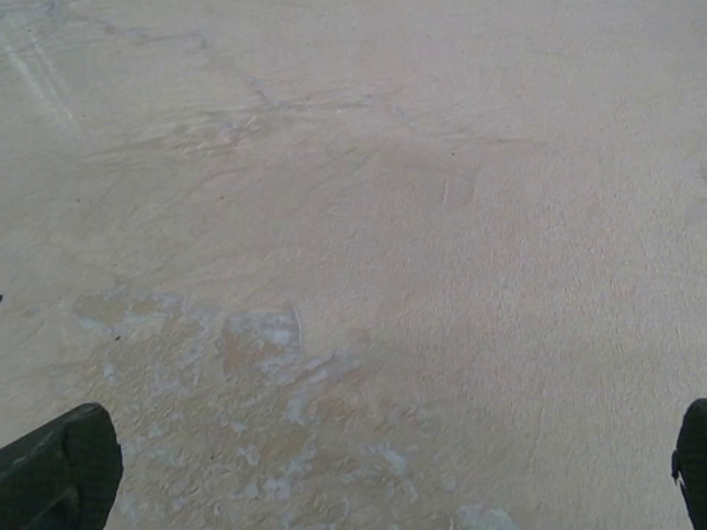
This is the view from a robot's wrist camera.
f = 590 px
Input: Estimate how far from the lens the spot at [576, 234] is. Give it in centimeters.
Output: roughly 18.8 centimeters
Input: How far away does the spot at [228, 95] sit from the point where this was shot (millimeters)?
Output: roughly 243 millimeters
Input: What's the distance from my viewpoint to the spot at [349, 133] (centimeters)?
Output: roughly 22.4 centimeters
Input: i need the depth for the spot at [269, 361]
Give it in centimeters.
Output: roughly 17.4 centimeters
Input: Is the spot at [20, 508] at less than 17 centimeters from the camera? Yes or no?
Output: yes
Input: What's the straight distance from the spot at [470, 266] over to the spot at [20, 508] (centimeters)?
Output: roughly 13.7 centimeters
